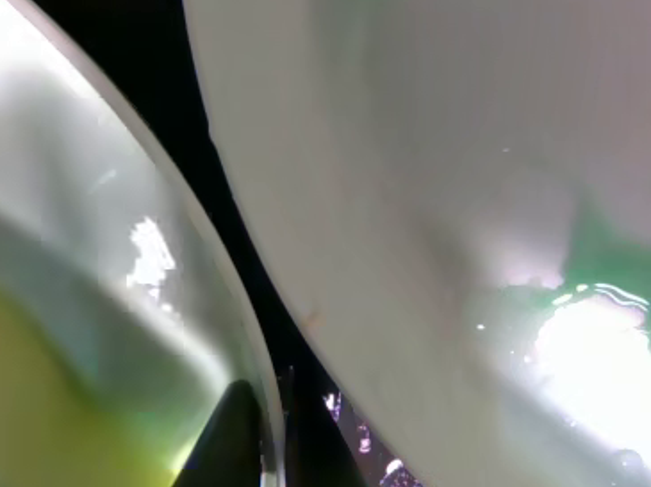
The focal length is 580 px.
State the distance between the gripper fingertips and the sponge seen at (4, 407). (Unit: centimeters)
Something like 5.0 cm.

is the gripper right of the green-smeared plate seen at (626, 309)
no

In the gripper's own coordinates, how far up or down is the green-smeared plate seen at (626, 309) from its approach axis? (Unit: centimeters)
Go 2.3 cm up.

